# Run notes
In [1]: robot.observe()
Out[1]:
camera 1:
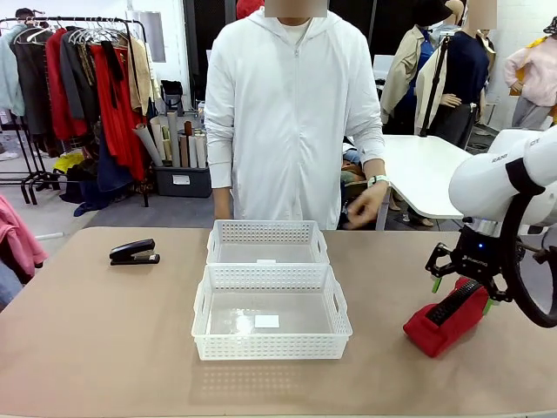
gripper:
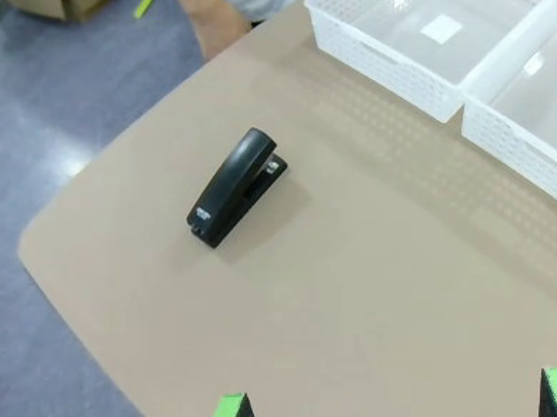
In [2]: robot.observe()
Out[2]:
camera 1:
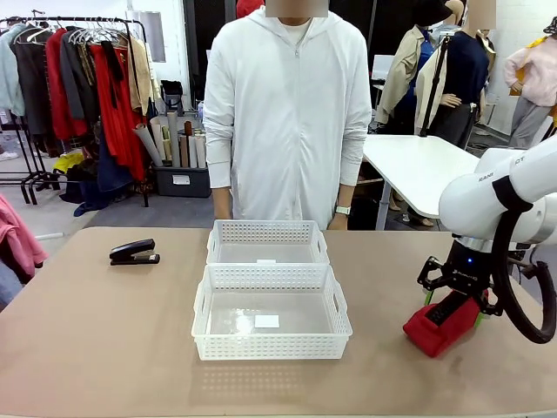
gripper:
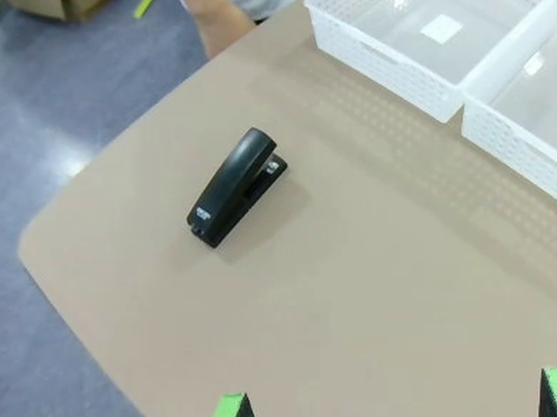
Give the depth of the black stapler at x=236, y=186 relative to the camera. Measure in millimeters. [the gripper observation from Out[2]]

483 millimeters

